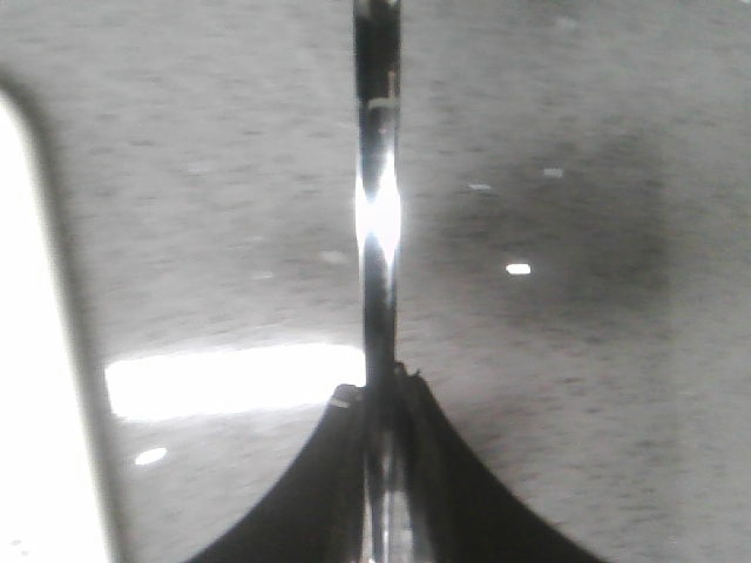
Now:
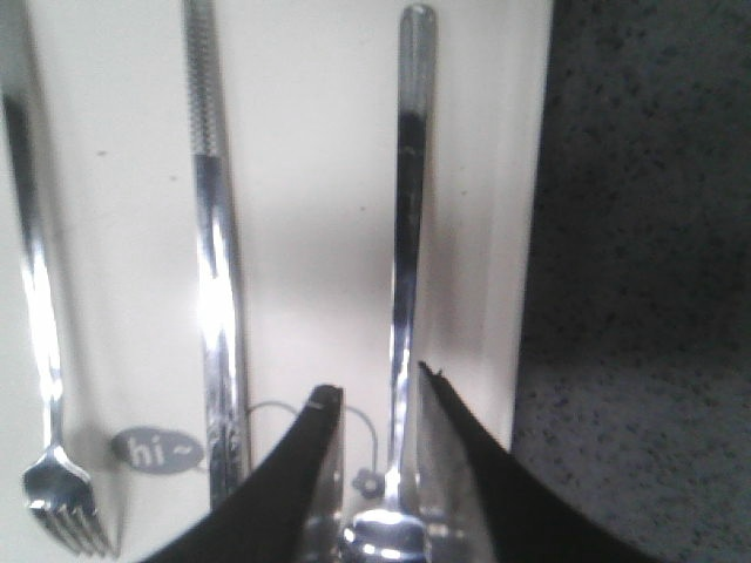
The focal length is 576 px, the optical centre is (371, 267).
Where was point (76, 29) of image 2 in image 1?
out of view
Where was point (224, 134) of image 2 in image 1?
out of view
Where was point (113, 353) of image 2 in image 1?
out of view
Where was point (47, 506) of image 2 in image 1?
out of view
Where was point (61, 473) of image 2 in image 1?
out of view
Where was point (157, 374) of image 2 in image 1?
out of view
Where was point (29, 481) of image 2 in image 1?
out of view
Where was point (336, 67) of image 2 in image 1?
out of view
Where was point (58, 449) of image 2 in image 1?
out of view
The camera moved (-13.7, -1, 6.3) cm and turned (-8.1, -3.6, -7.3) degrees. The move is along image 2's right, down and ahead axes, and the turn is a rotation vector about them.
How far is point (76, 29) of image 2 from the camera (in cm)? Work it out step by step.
Same point in image 1: out of view, so can't triangulate
Estimated depth ~ 16.2 cm
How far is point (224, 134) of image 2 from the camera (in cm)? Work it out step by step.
Same point in image 1: out of view, so can't triangulate
Estimated depth ~ 16.6 cm
